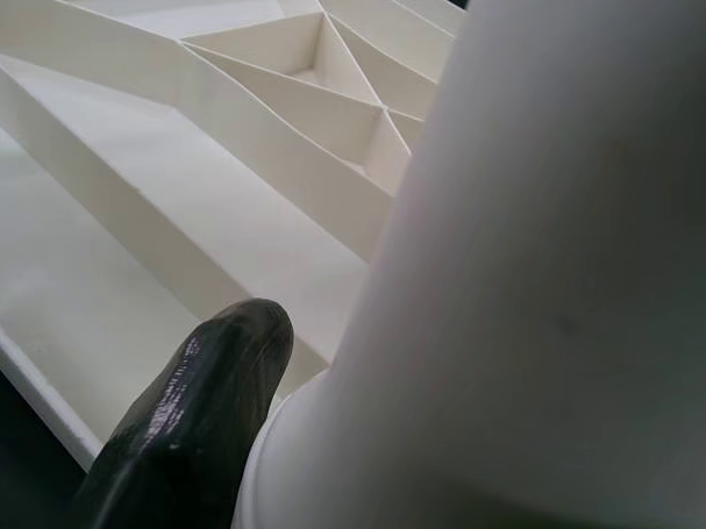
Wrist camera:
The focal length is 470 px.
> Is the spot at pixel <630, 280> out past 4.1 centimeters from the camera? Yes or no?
yes
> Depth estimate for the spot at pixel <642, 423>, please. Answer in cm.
8.3 centimeters from the camera.
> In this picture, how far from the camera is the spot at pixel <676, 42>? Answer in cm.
Its depth is about 6.0 centimeters.
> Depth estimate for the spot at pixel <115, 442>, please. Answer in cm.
6.5 centimeters or so.
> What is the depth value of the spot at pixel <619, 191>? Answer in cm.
7.1 centimeters or so.
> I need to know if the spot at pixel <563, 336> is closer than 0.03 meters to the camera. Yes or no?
no
